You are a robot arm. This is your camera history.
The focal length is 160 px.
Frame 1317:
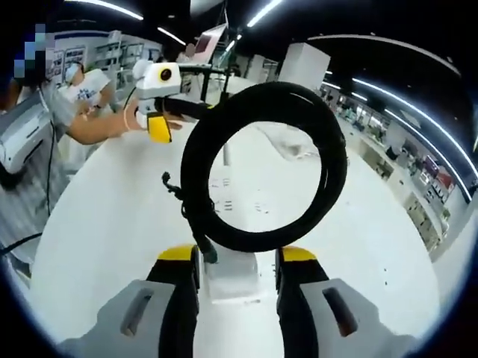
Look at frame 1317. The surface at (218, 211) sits 20.2 cm from the camera.
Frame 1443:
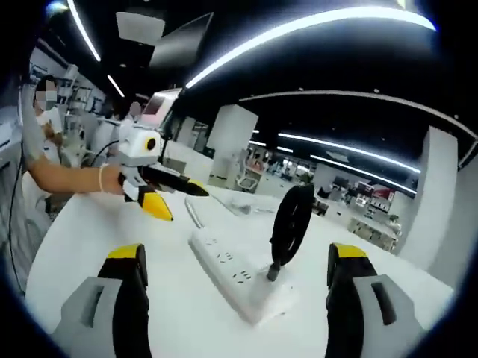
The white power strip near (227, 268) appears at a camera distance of 20.8 cm.
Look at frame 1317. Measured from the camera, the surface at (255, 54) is 404.9 cm away.
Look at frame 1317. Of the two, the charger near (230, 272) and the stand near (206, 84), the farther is the stand.
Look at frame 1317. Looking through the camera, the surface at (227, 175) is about 25.8 cm away.
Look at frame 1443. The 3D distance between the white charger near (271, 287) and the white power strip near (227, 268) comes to 7.1 cm.
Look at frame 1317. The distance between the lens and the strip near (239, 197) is 22.6 cm.
